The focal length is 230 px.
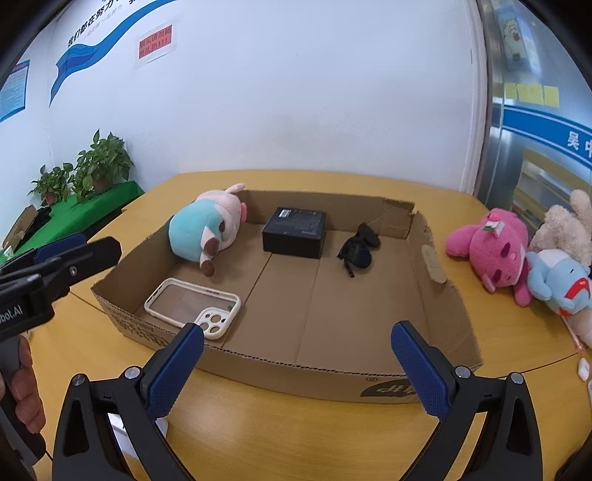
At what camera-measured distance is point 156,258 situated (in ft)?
1.07

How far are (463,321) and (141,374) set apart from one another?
0.26m

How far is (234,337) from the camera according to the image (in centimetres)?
26.0

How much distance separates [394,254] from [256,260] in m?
0.25

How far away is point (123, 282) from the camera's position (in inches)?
10.23

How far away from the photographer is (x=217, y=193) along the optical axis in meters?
0.40

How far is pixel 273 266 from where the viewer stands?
37.0 centimetres

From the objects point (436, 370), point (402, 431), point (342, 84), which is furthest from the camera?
point (342, 84)

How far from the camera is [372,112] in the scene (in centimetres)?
67.1

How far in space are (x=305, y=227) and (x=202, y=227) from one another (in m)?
0.17

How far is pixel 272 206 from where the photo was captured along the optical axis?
1.516 ft

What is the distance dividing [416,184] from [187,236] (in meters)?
0.82

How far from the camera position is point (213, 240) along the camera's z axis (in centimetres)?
31.3

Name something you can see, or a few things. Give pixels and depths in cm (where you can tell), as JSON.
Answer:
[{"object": "blue-and-white plush", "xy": [559, 281]}, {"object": "pink plush", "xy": [492, 250], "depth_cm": 28.2}, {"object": "cream plush", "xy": [566, 226]}, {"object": "teal-and-pink plush pig", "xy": [200, 229], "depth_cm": 32.0}, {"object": "cream phone case", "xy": [192, 302], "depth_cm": 30.5}, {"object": "black box", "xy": [296, 232], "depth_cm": 37.2}]

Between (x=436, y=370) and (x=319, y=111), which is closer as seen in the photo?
(x=436, y=370)

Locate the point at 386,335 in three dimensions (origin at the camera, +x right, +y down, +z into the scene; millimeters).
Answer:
(112, 99, 257)

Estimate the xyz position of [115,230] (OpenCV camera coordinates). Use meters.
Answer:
(-0.536, -0.078, 0.517)

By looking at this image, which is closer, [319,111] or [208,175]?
[319,111]
